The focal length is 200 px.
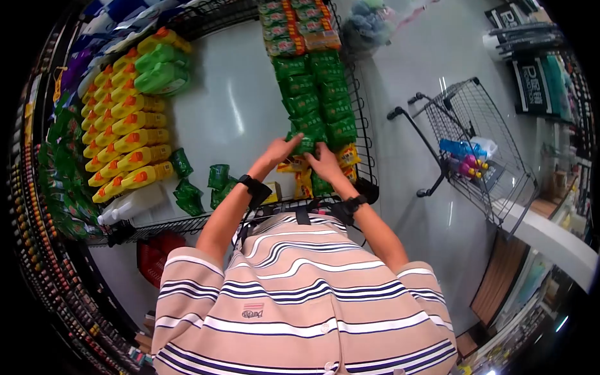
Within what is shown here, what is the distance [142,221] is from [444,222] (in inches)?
99.39

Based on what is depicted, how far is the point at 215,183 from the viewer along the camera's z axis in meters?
0.690

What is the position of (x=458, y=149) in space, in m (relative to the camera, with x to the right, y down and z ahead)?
(0.871, -0.218, 0.813)

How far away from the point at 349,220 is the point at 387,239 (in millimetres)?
124

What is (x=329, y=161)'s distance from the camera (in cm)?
49.7

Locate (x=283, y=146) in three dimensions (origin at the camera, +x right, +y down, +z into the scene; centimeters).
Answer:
(-4.3, -10.2, 48.7)

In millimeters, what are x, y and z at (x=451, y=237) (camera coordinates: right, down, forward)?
(1730, 564, 1702)

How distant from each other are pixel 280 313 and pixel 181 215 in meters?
0.756

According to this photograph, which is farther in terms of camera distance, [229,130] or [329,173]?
[229,130]

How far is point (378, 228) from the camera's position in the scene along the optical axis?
1.353 feet

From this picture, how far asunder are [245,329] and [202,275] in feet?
0.406

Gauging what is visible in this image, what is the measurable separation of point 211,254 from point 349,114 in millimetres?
537

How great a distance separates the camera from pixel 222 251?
1.196 ft

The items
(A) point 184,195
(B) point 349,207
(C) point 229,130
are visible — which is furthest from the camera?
(C) point 229,130

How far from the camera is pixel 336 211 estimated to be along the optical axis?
0.503 m

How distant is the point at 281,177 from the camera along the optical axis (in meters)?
0.724

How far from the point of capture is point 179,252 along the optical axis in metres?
0.273

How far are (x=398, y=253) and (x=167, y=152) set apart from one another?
841 millimetres

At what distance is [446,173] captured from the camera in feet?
3.296

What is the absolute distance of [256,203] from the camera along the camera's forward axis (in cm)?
49.0

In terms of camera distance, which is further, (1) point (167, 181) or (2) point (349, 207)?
(1) point (167, 181)

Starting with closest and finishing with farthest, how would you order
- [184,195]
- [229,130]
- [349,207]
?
1. [349,207]
2. [184,195]
3. [229,130]
